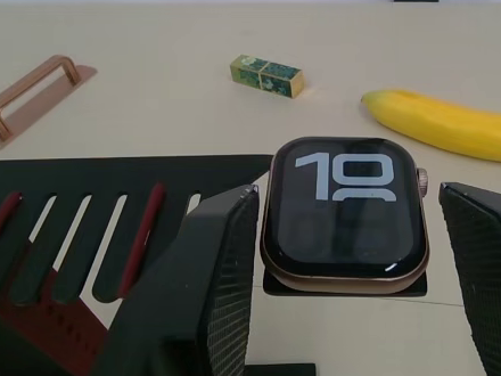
depth from camera for the small green block located at column 267, row 74
I need it in cm. Answer in a sentence.
Answer: From the lens, the small green block located at column 267, row 74 is about 42.3cm away.
What gripper opening do I need for the small green block located at column 267, row 74? I need it in cm. Answer in a sentence.
Answer: Measured across, the small green block located at column 267, row 74 comes to 2.8cm.
Next: the banana located at column 476, row 128 or the copper handle-shaped bar located at column 31, row 97, which is closer to the camera? Answer in a sentence.
Answer: In this photo, of the banana located at column 476, row 128 and the copper handle-shaped bar located at column 31, row 97, the one closer to the camera is the banana.
